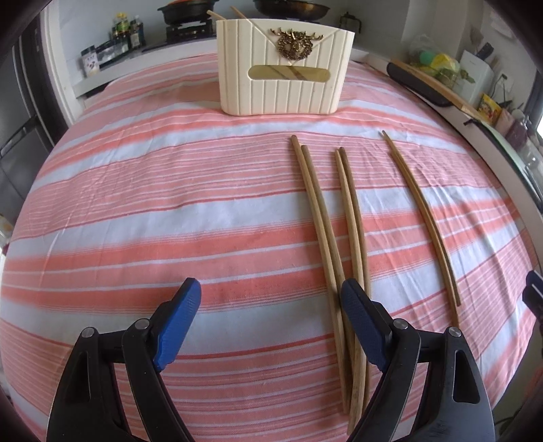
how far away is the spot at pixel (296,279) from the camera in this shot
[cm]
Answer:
I'd estimate 12.9 cm.
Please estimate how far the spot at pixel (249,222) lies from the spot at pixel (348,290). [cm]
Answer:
Estimated: 8.2 cm.
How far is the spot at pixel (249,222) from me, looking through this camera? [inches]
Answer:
Around 5.9 in.
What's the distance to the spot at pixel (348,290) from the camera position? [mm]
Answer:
It's roughly 105 mm from the lens.
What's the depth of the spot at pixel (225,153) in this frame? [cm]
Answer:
Looks like 19.0 cm.
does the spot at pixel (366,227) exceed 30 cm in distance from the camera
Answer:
no
